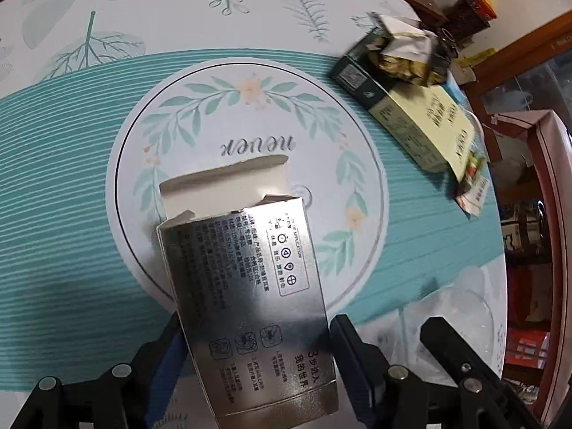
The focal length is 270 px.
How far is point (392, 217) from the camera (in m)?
0.20
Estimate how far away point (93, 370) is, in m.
0.14
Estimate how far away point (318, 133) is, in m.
0.19
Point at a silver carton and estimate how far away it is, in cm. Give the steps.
Location: (247, 307)
Edges: (185, 336), (324, 305)
Size in pixels = sqrt((324 - 185)**2 + (336 - 305)**2) = 142 px
Real size ~ 5.8 cm
Depth = focal length * real size / size in pixels = 270 * 5.8 / 142 = 11.0 cm
